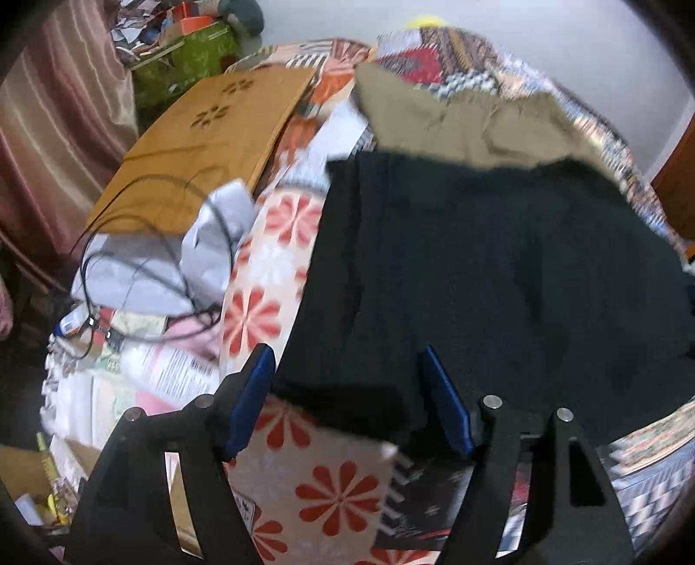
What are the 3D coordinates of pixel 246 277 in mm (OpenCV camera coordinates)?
(-62, -2, 153)

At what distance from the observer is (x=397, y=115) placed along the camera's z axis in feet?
0.751

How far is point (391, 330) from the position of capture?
0.124 meters

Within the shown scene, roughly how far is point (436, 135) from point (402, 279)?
0.574 feet

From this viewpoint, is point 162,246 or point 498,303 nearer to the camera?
point 498,303

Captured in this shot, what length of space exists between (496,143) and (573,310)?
188 mm

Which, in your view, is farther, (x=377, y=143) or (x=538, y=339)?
(x=377, y=143)

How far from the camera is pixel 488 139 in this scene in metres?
0.227

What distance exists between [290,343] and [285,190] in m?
0.114

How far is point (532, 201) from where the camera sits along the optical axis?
0.534ft

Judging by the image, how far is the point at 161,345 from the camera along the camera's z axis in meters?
0.222

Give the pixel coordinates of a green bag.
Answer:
(190, 60)

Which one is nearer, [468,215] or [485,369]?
[485,369]

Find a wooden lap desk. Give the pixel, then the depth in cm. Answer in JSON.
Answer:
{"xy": [208, 144], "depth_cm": 33.4}

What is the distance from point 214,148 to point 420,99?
0.297 metres

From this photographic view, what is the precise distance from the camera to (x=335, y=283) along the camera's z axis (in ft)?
0.454

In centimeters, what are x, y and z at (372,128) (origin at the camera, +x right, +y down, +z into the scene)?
(2.2, -14.3, 22.2)

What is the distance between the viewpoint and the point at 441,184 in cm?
17.2

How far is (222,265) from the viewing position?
0.820ft
